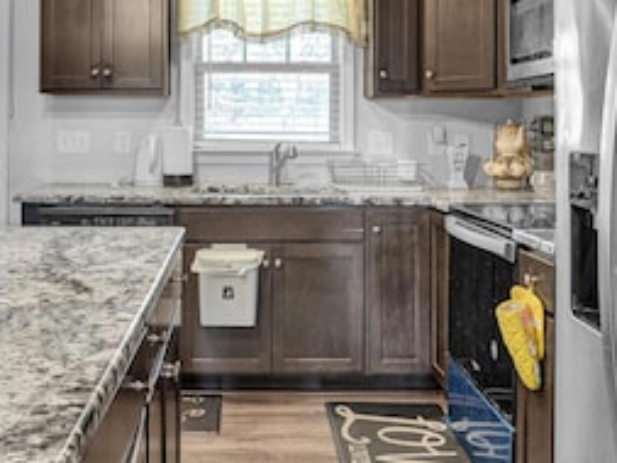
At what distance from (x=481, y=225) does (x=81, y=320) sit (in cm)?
207

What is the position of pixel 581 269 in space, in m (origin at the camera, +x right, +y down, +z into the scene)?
(0.47, 0.06, 1.56)

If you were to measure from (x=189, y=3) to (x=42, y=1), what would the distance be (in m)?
0.73

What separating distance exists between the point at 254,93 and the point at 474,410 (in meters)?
2.15

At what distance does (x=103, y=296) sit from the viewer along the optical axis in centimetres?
130

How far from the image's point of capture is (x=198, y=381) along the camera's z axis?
3877 millimetres

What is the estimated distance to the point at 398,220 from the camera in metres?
3.85

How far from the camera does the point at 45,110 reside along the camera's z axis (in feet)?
14.4

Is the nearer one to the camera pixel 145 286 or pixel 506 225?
pixel 145 286

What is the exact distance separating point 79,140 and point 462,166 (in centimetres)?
194

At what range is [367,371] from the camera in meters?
3.88

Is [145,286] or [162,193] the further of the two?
[162,193]

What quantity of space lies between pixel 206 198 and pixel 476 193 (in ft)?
3.99

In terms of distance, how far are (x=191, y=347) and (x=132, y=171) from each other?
1081mm

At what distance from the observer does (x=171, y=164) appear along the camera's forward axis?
4.26 meters

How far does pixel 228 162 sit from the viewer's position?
4.50 metres

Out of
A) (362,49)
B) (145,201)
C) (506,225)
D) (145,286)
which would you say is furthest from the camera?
(362,49)

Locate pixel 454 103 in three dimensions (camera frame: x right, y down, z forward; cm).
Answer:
(73, -65, 451)

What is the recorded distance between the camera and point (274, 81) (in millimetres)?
4501

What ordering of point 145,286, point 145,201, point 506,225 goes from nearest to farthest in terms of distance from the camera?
point 145,286, point 506,225, point 145,201

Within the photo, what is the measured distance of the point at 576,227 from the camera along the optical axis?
1.57 meters

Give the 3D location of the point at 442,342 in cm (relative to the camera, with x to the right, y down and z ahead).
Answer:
(56, 47, 379)

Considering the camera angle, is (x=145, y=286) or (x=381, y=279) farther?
(x=381, y=279)
